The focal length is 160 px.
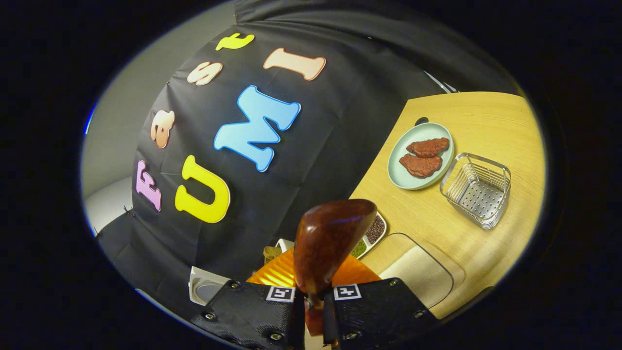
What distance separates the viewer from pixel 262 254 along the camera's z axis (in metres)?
0.673

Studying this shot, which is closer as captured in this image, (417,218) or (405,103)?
(417,218)

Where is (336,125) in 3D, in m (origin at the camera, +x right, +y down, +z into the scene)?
(0.098, -0.239, 0.582)

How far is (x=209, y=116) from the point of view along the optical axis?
1.787 feet

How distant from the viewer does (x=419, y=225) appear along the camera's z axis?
0.257 metres

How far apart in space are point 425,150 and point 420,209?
157mm

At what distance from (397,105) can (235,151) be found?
742 mm

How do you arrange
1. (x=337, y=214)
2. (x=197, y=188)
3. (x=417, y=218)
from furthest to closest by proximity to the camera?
(x=197, y=188)
(x=417, y=218)
(x=337, y=214)

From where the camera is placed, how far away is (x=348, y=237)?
0.054 metres

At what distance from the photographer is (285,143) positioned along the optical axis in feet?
1.951

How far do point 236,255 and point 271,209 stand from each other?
386 mm

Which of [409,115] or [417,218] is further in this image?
[409,115]

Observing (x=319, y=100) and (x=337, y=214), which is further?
(x=319, y=100)

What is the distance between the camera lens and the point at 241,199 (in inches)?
24.43

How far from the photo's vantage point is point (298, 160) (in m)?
0.610

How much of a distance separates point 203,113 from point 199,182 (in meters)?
0.375

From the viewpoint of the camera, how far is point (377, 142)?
59.7 centimetres

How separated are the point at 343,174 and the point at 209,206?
0.631 m

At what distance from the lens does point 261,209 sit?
2.083 feet

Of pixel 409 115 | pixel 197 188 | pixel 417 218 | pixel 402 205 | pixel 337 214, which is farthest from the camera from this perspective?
pixel 197 188

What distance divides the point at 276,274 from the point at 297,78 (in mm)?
710

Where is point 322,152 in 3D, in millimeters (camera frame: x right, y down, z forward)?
(42, -114, 607)

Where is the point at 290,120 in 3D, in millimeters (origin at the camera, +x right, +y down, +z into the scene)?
(-85, -261, 577)
